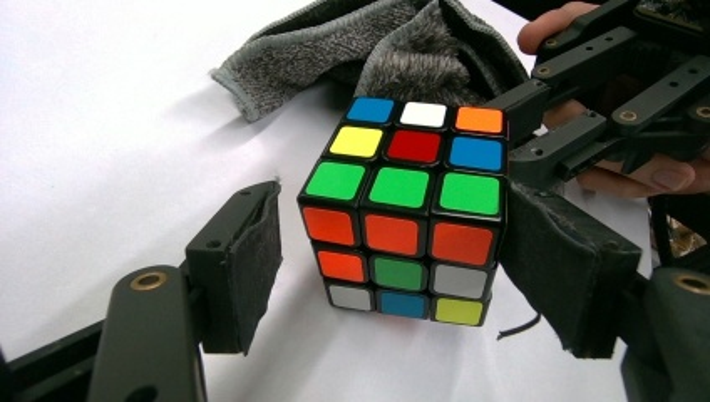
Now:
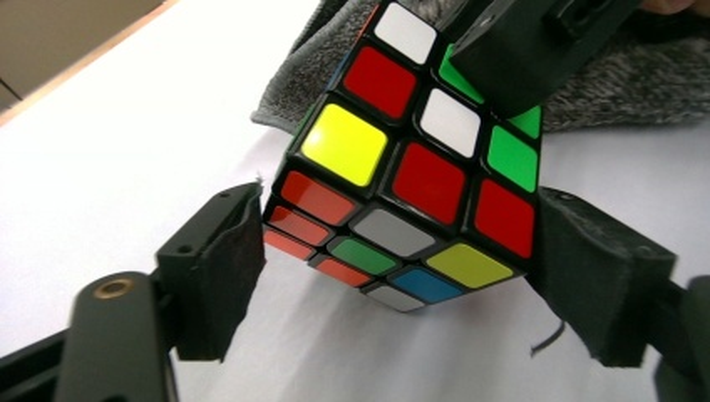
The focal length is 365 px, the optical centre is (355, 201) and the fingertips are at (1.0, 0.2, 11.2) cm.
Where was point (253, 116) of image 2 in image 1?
[214, 73]
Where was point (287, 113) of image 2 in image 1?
[245, 84]
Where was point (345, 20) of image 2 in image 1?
[332, 32]
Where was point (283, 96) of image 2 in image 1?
[246, 67]
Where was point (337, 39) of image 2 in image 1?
[318, 43]
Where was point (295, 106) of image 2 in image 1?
[252, 81]
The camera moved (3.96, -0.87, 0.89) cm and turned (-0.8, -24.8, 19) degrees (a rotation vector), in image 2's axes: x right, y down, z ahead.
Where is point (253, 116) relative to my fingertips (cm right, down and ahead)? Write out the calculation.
In image 1: (214, 73)
Lens distortion: small
Corrected for the turn = (214, 73) rotated by (0.8, 24.8, -19) degrees = (344, 102)
Shift in x = 344 - 253 = 91 px
Pixels from centre = 344 - 355 = -11 px
Depth = (focal length * move right - pixels from centre * move ahead) / shift = (365 * 3.96 - (-11) * 0.89) / 91 = (1445.4 - (-9.79)) / 91 = 1455.19 / 91 = 16.0 cm
Right of the camera = (x - centre x) * depth / focal length = (253 - 355) * 16.0 / 365 = -4.5 cm
Down from the camera = (y - centre y) * depth / focal length = (116 - 201) * 16.0 / 365 = -3.7 cm
From the fingertips = (right, down, depth) - fingertips = (-4.5, -3.7, 16.0) - (1.0, 0.2, 11.2) = (-5.5, -3.9, 4.8) cm
Would the fingertips close on that exact spot? no
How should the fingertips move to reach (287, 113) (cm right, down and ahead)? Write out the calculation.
In image 1: (245, 84)
Lens distortion: small
Corrected for the turn = (245, 84) rotated by (0.8, 24.8, -19) degrees = (372, 99)
Shift in x = 372 - 287 = 85 px
Pixels from centre = 372 - 355 = 17 px
Depth = (focal length * move right - pixels from centre * move ahead) / shift = (365 * 3.96 - 17 * 0.89) / 85 = (1445.4 - 15.13) / 85 = 1430.27 / 85 = 16.8 cm
Right of the camera = (x - centre x) * depth / focal length = (287 - 355) * 16.8 / 365 = -3.1 cm
Down from the camera = (y - centre y) * depth / focal length = (113 - 201) * 16.8 / 365 = -4.1 cm
From the fingertips = (right, down, depth) - fingertips = (-3.1, -4.1, 16.8) - (1.0, 0.2, 11.2) = (-4.1, -4.3, 5.6) cm
Would the fingertips close on that exact spot? no
